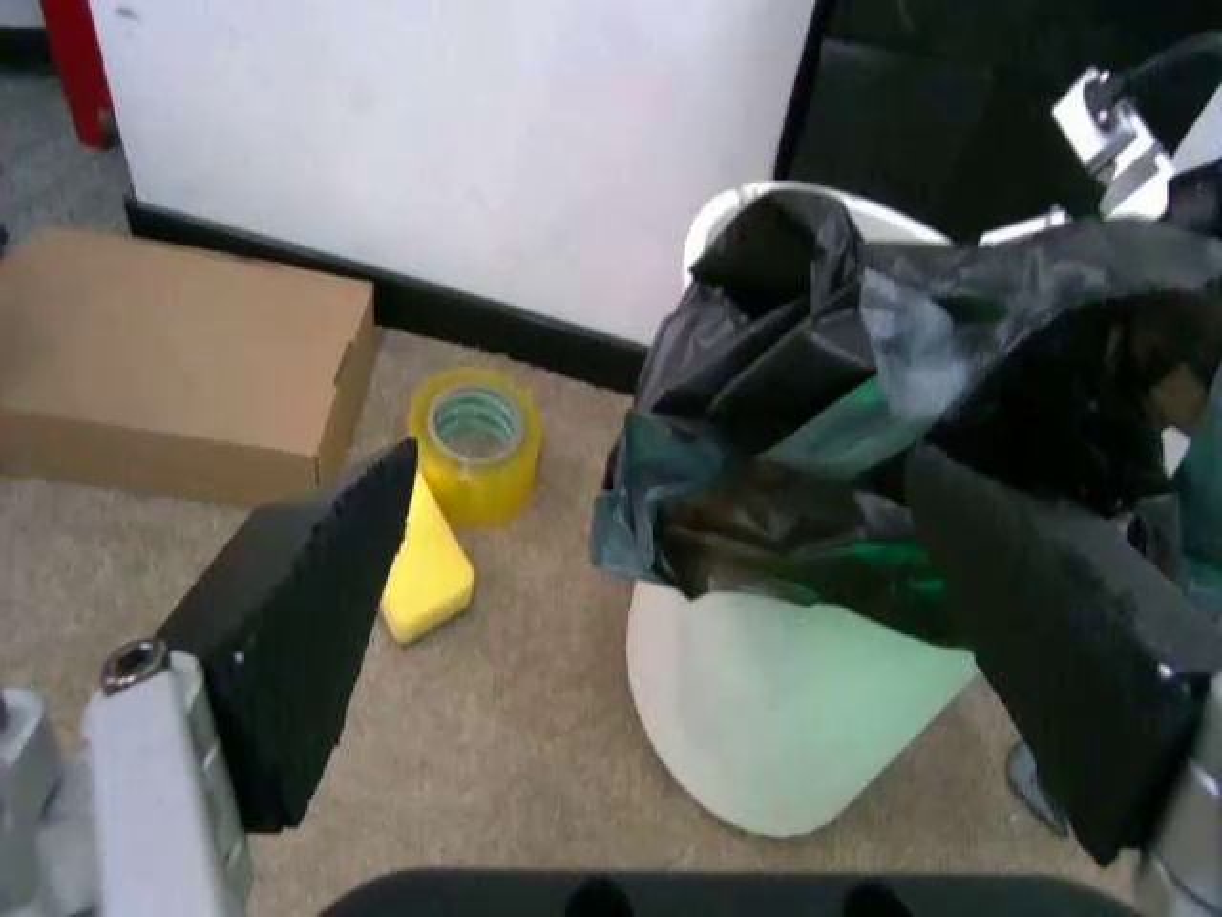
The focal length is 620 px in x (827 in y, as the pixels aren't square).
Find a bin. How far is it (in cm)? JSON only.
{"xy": [783, 707], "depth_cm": 36.4}
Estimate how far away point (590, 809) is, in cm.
43.8
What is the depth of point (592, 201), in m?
0.60
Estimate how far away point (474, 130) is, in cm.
57.2
